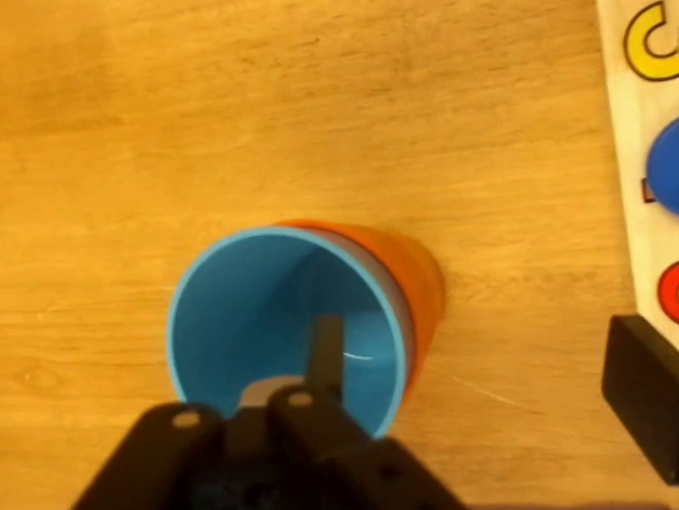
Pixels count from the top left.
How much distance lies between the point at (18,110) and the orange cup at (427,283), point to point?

Around 23.6 centimetres.

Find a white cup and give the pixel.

This photo doesn't show any white cup.

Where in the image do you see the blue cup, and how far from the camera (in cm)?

(254,313), 27.2 centimetres

